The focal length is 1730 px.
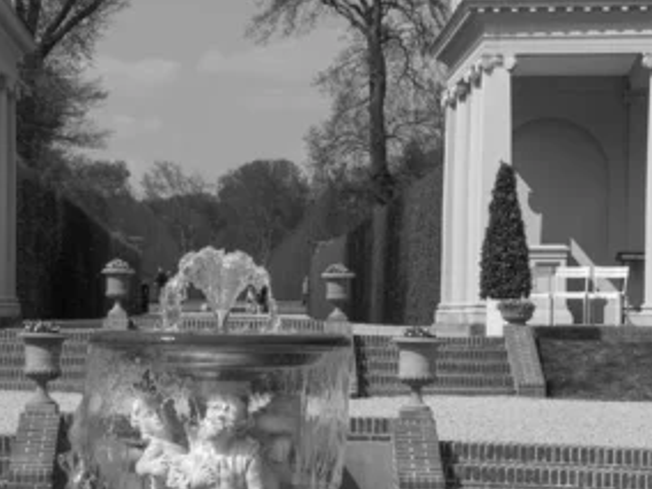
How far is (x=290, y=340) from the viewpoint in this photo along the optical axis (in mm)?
9012

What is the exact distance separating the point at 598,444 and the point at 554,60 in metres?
14.4

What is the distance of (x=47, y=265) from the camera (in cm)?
4087

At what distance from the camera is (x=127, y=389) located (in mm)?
9287

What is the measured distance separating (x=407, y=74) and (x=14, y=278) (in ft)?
72.6

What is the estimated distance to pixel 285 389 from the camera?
901 centimetres

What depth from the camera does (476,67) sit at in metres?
31.3

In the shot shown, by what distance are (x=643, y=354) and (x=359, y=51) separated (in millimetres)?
31867

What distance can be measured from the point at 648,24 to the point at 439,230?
725 centimetres

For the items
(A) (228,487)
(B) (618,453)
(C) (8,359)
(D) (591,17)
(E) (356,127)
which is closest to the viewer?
(A) (228,487)

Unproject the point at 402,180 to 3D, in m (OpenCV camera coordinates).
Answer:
(2.55, -2.13, 58.20)

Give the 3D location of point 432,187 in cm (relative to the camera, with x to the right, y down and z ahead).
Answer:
(226, -121, 3711)

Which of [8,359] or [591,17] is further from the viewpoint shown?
[591,17]

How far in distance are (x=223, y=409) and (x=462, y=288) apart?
909 inches

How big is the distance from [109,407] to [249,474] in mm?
1167

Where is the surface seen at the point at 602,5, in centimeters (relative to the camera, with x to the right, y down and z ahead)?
(470, -406, 3018)

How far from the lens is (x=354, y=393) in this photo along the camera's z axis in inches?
901

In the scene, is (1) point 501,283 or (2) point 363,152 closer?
(1) point 501,283

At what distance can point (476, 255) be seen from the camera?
101ft

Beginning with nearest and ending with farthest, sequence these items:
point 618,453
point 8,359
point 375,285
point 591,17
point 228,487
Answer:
1. point 228,487
2. point 618,453
3. point 8,359
4. point 591,17
5. point 375,285

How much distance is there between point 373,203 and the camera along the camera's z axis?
5752cm

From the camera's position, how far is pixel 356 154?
2390 inches

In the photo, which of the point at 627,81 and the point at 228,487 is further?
the point at 627,81
